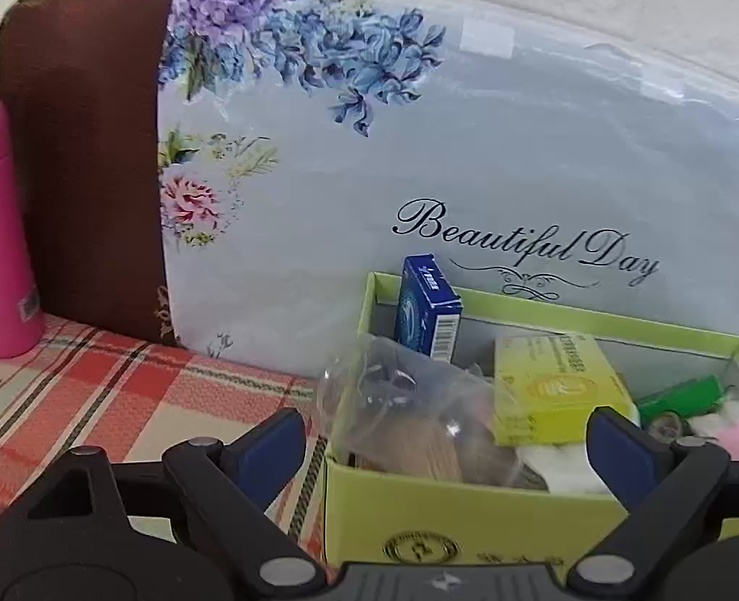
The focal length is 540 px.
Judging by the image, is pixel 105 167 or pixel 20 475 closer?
pixel 20 475

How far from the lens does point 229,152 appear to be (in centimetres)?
31.4

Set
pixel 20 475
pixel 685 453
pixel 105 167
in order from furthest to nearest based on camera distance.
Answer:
1. pixel 105 167
2. pixel 20 475
3. pixel 685 453

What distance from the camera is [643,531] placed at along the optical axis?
6.4 cm

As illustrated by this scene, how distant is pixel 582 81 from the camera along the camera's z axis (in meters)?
0.270

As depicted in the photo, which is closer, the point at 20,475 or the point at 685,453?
the point at 685,453

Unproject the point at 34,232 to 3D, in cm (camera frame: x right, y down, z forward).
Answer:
(-27.5, -5.2, 37.5)

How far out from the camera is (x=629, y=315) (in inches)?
13.34

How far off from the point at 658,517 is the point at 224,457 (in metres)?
0.082

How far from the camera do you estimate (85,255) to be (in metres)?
0.375

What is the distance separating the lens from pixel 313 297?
0.363 metres

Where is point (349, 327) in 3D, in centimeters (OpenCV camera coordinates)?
(-1.4, 1.8, 37.2)

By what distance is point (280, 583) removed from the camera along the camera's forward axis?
0.199ft

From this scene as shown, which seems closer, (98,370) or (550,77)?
(550,77)

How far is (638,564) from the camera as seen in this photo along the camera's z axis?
5.8 centimetres

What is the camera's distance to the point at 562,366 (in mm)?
285

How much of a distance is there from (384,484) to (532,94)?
0.220m

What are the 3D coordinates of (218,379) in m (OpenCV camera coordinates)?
(-0.109, 0.056, 0.375)

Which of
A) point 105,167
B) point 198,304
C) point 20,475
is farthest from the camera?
point 198,304

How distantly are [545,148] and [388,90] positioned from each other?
97mm

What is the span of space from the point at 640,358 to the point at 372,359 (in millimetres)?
198

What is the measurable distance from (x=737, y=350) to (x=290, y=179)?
1.115 feet

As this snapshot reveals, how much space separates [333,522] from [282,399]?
5.67 inches
